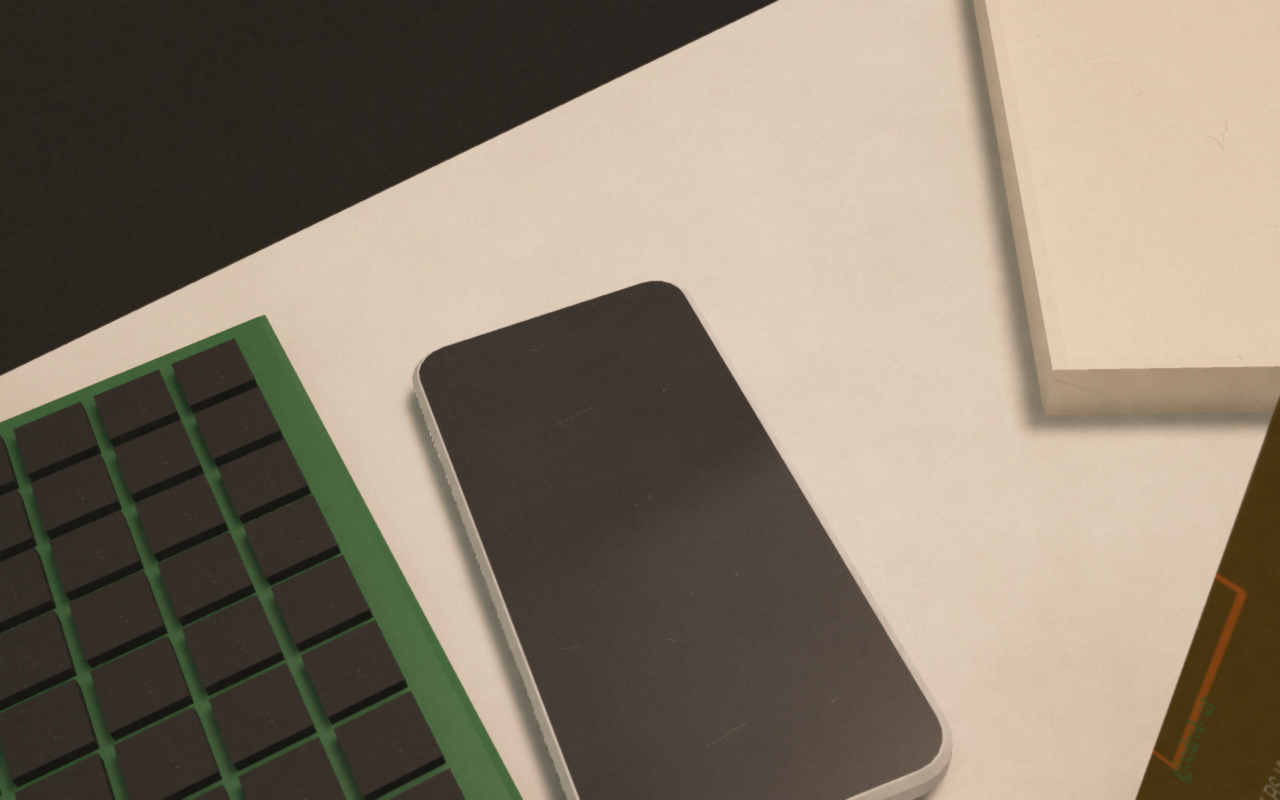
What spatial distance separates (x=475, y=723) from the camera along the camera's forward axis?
27.3cm

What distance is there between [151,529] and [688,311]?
134 mm

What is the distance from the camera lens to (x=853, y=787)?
263mm

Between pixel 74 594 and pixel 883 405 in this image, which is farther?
pixel 883 405

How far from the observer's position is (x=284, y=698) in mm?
276

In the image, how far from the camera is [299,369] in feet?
1.19

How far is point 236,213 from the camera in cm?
54.7

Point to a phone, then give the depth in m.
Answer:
(669,567), 0.300 m

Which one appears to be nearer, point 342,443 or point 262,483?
point 262,483

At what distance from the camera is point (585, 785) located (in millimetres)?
268

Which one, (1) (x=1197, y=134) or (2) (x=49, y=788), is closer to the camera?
(2) (x=49, y=788)

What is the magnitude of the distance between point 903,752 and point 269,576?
133mm

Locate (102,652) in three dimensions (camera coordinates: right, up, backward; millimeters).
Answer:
(-108, -51, -287)

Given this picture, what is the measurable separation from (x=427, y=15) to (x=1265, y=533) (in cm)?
45.2

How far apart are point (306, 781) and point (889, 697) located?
11.1 centimetres

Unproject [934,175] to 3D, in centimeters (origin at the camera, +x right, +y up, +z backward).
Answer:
(8.0, 6.1, -39.0)

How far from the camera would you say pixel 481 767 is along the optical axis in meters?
0.27

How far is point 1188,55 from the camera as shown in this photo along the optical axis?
411 mm
